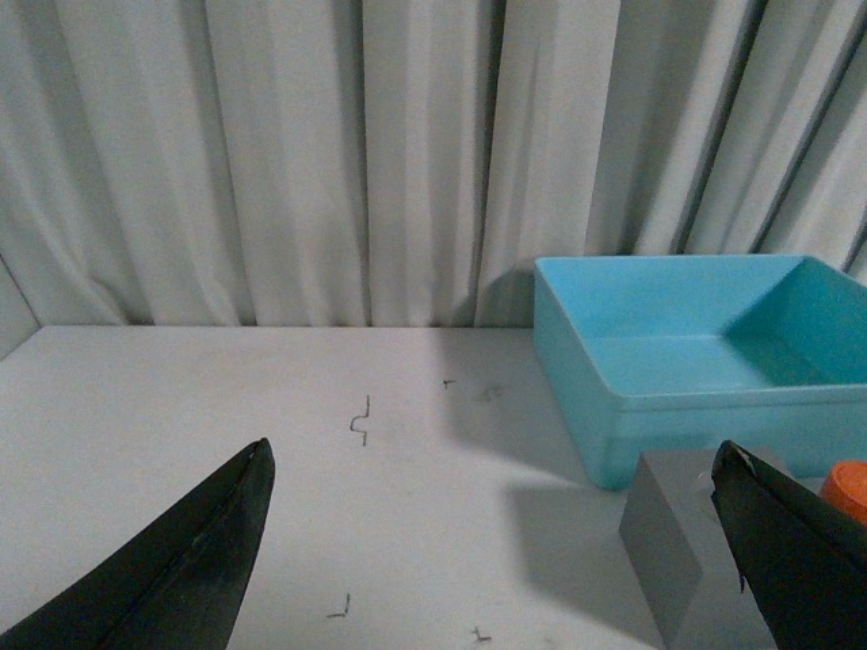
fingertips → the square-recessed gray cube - 26.3 cm
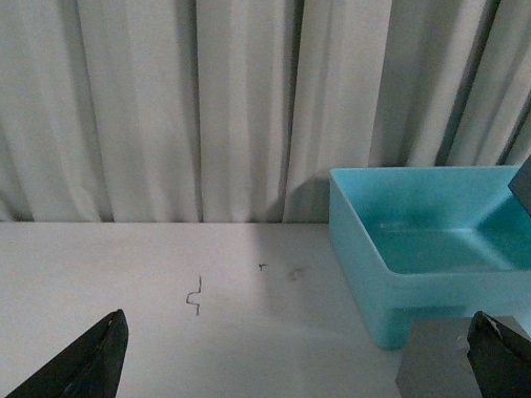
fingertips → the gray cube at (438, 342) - 27.6 cm
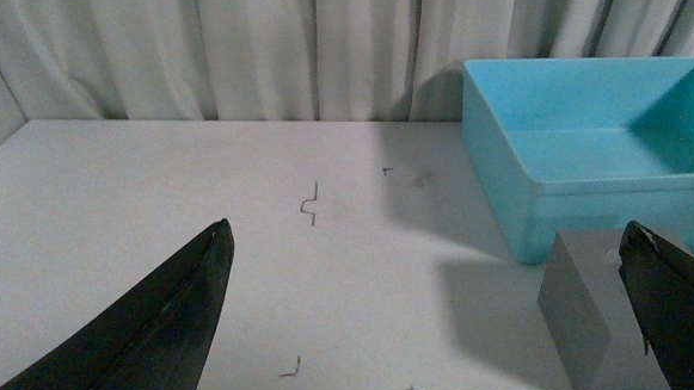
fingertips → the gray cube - 26.4 cm
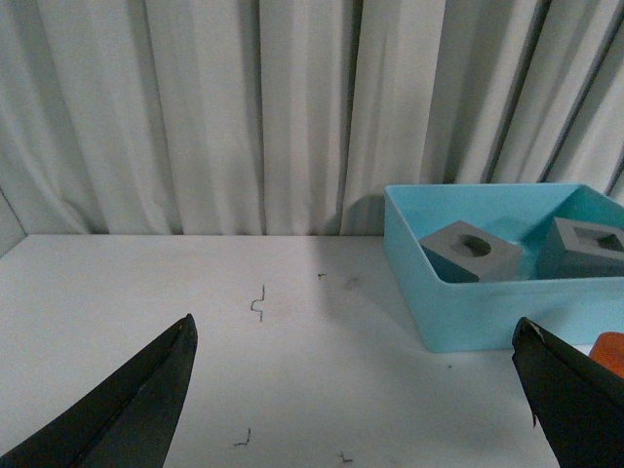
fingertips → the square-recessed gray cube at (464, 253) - 40.5 cm
